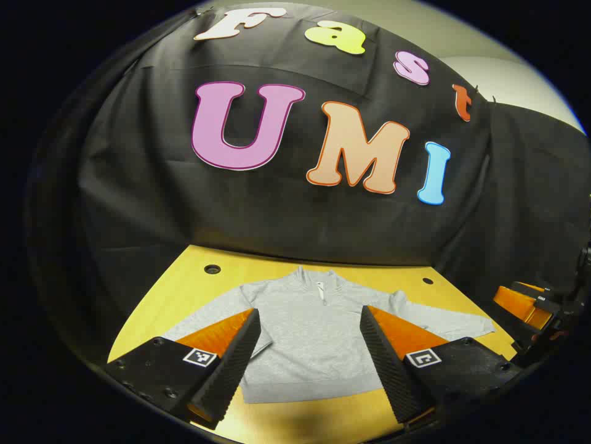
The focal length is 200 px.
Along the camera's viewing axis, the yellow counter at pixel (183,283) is 46 centimeters out.
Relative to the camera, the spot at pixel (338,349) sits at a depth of 33 centimeters.
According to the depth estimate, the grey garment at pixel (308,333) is 38 centimeters from the camera.
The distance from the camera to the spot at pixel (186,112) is 44 centimeters.
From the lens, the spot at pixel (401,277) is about 67 centimeters away.
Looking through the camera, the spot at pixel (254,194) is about 59 centimeters away.
